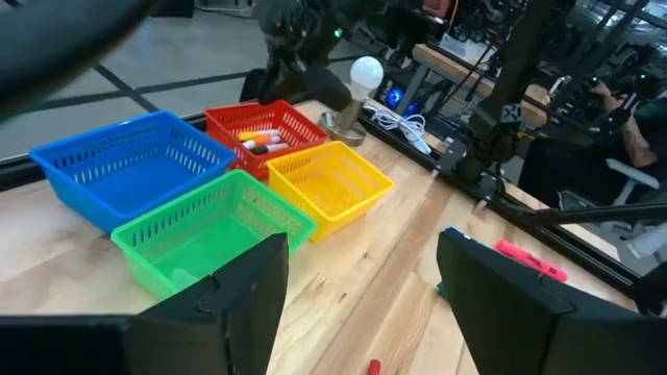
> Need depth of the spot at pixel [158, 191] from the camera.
37.7 centimeters
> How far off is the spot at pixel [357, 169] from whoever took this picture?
49.9 centimeters
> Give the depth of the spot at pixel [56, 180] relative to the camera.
29.4 centimeters
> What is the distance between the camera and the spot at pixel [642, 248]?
193.2 centimeters
